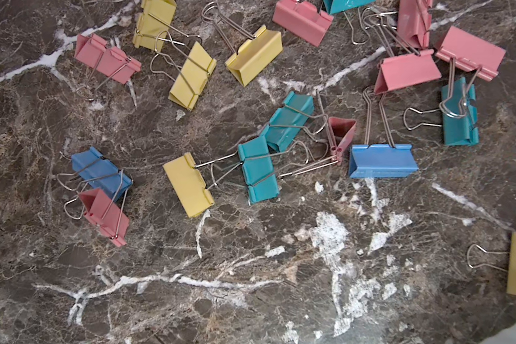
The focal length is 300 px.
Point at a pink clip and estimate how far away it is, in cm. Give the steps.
Location: (474, 53)
Endpoints: (442, 40), (498, 66)
Span in pixels = sqrt((498 - 442)^2 + (66 - 40)^2) = 62 px
Physical span ≈ 5.1 cm
Depth = focal length * physical span / span in pixels = 300 * 5.1 / 62 = 24.7 cm
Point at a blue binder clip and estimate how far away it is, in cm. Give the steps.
Location: (93, 166)
Endpoints: (76, 154), (123, 192)
Span in pixels = sqrt((123 - 76)^2 + (192 - 154)^2) = 60 px
Physical span ≈ 5.4 cm
Depth = focal length * physical span / span in pixels = 300 * 5.4 / 60 = 27.0 cm
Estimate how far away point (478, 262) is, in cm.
26.6
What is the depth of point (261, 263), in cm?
27.6
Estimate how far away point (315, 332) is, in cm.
26.9
